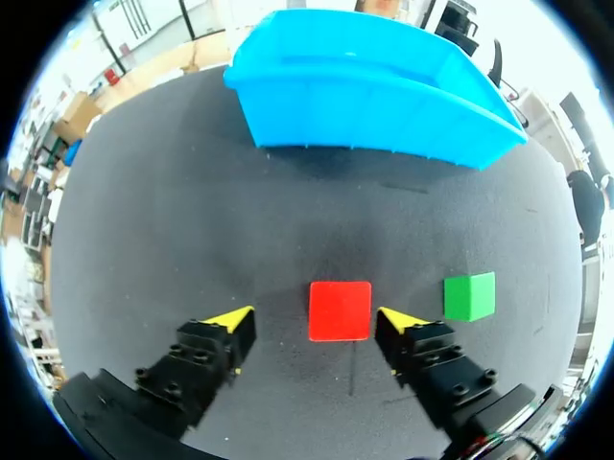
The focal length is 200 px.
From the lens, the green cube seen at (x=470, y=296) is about 95 mm away.
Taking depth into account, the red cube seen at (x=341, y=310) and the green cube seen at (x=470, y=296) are 86 mm apart.
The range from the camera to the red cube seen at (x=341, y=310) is 90 mm.
